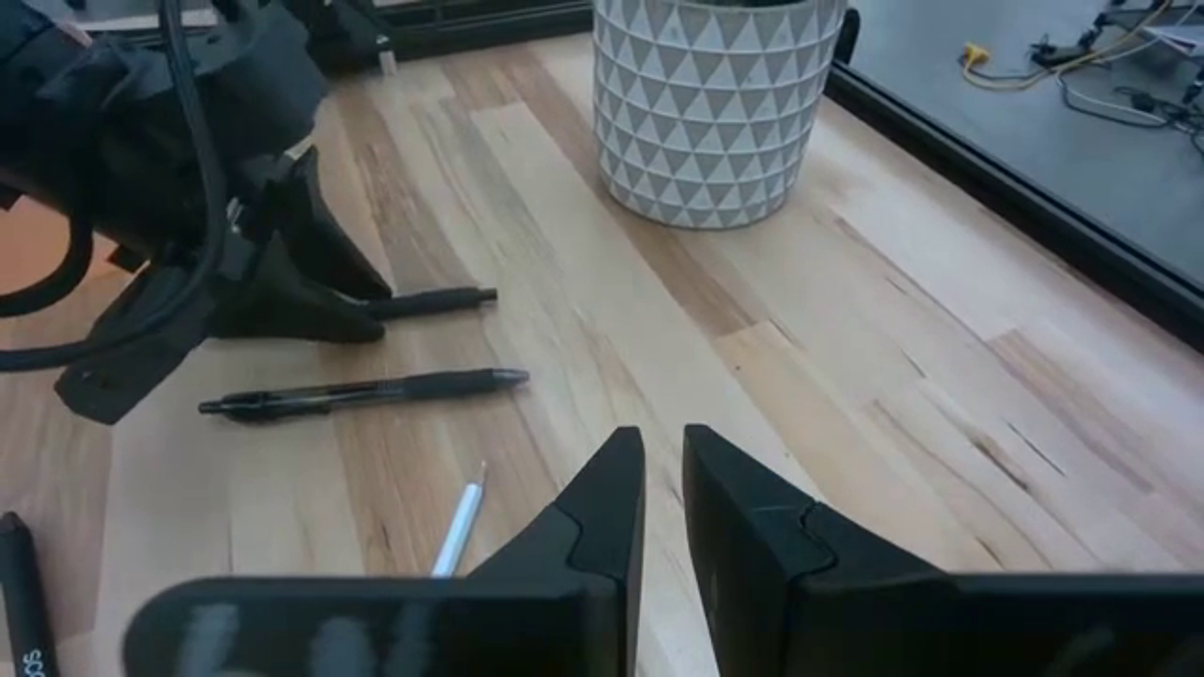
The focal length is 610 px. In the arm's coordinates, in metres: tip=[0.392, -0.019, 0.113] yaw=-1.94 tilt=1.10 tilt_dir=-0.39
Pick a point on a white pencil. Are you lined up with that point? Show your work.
White pencil: pixel (475, 491)
Where the gripper would land if lowered vertically: (617, 658)
Gap right in the picture ≈ -0.056 m
Gap up in the picture ≈ 0.060 m
Picture right, in the arm's axes = (cos(yaw), sin(yaw)) = (cos(-1.94), sin(-1.94)) = (-0.361, -0.933)
Picture up, in the arm's axes = (-sin(yaw), cos(yaw)) = (0.933, -0.361)
Move = gap right · picture right + gap up · picture up = -0.056 · (-0.361, -0.933) + 0.060 · (0.933, -0.361) = (0.076, 0.031) m
New position = tip + move = (0.392, -0.019) + (0.076, 0.031) = (0.468, 0.012) m
Length of the move = √(0.076² + 0.031²) = 0.082 m
Lined up (within 0.02 m)? 0.082 ≥ 0.02, so no
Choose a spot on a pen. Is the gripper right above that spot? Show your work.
Pen: pixel (266, 405)
Where the gripper would land if lowered vertically: (617, 658)
Gap right in the picture ≈ -0.152 m
Gap up in the picture ≈ 0.098 m
Picture right, in the arm's axes = (cos(yaw), sin(yaw)) = (cos(-1.94), sin(-1.94)) = (-0.361, -0.933)
Picture up, in the arm's axes = (-sin(yaw), cos(yaw)) = (0.933, -0.361)
Move = gap right · picture right + gap up · picture up = -0.152 · (-0.361, -0.933) + 0.098 · (0.933, -0.361) = (0.146, 0.106) m
New position = tip + move = (0.392, -0.019) + (0.146, 0.106) = (0.538, 0.087) m
Length of the move = √(0.146² + 0.106²) = 0.180 m
Lined up (within 0.02 m)? 0.180 ≥ 0.02, so no
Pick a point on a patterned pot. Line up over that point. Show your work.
Patterned pot: pixel (708, 72)
Where the gripper would land if lowered vertically: (617, 658)
Gap right in the picture ≈ 0.041 m
Gap up in the picture ≈ 0.233 m
Picture right, in the arm's axes = (cos(yaw), sin(yaw)) = (cos(-1.94), sin(-1.94)) = (-0.361, -0.933)
Picture up, in the arm's axes = (-sin(yaw), cos(yaw)) = (0.933, -0.361)
Move = gap right · picture right + gap up · picture up = 0.041 · (-0.361, -0.933) + 0.233 · (0.933, -0.361) = (0.203, -0.122) m
New position = tip + move = (0.392, -0.019) + (0.203, -0.122) = (0.595, -0.141) m
Length of the move = √(0.203² + (-0.122)²) = 0.237 m
Lined up before moving (within 0.02 m)? 0.237 ≥ 0.02, so no
